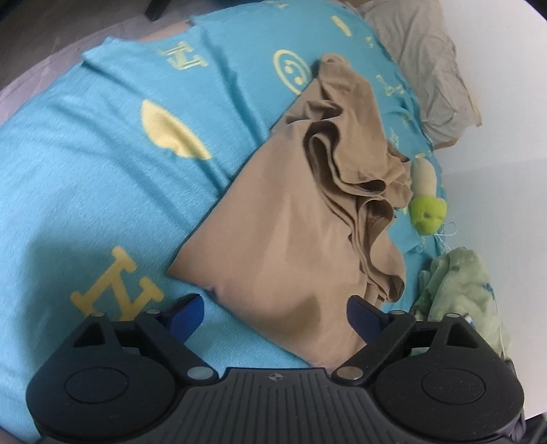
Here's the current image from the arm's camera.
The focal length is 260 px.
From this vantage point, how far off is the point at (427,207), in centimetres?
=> 51.8 centimetres
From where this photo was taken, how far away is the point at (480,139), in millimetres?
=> 937 millimetres
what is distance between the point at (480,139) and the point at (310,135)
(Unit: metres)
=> 1.346 metres
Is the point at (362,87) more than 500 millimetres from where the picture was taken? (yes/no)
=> no
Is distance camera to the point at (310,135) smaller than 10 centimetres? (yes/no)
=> no
